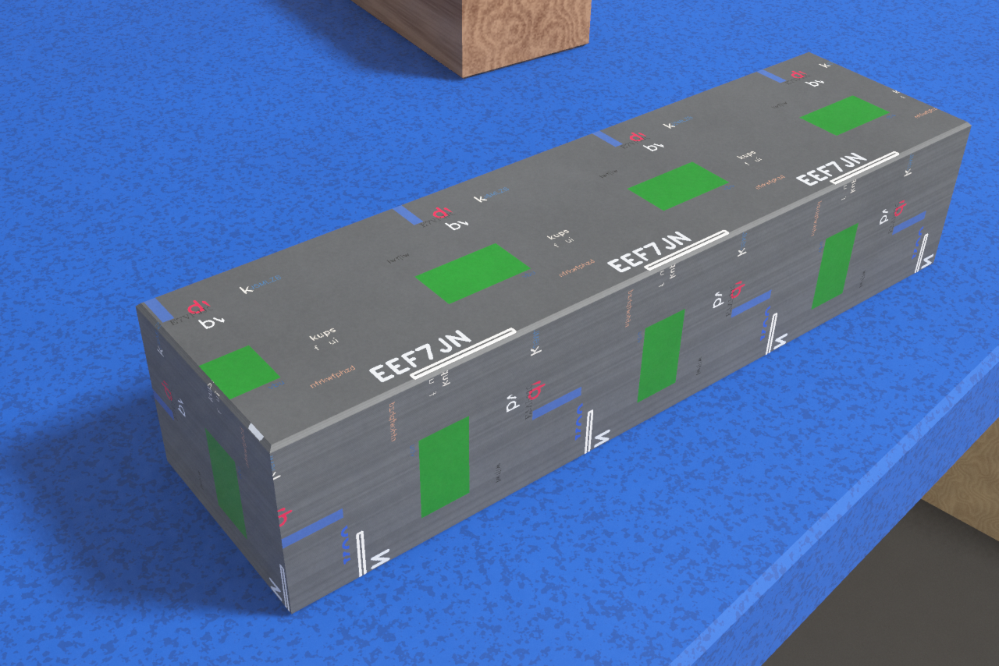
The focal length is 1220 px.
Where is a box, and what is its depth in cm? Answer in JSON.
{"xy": [534, 313], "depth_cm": 21.6}
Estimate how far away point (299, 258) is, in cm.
22.9
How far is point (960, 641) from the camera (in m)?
1.16
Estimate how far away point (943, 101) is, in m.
0.37
